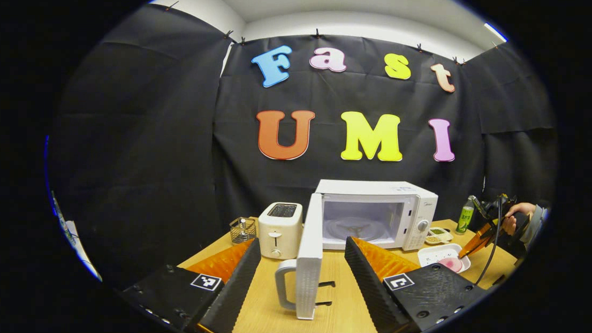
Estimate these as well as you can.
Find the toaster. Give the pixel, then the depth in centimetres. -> x=280, y=229, 43.1 centimeters
